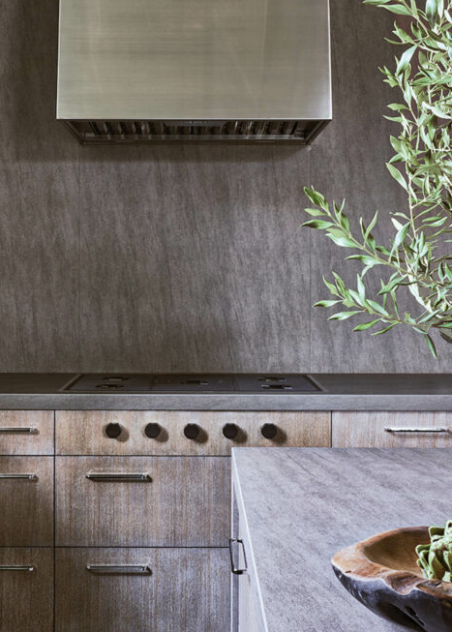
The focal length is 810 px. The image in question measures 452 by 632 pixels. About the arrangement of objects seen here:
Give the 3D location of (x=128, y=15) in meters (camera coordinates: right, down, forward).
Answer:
(-0.32, -0.98, 2.60)

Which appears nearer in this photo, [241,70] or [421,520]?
[421,520]

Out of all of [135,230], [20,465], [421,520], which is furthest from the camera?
[135,230]

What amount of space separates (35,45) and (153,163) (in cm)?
62

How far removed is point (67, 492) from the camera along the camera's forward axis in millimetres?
2513

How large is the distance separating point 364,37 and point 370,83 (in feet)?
0.58

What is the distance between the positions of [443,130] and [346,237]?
17 centimetres

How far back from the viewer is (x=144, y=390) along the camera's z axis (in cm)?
257

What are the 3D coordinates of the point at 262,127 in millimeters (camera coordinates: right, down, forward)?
(128, -662, 2833)

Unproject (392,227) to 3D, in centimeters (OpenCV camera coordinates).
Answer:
(64, -34, 314)

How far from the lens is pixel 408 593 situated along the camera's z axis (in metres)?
0.78

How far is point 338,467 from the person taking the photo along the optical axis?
60.1 inches

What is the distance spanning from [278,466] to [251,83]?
1500 millimetres

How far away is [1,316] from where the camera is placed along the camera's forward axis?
3.02 metres

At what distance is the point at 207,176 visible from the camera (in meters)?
3.06

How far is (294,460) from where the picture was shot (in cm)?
158

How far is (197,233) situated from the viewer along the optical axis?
3.06 meters

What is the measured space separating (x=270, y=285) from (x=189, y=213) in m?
0.41

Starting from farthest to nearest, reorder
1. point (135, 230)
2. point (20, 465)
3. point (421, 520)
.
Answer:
point (135, 230), point (20, 465), point (421, 520)

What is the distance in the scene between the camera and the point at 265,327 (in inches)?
122

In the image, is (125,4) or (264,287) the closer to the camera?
(125,4)

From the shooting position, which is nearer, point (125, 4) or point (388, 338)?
point (125, 4)

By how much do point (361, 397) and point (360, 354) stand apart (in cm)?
58
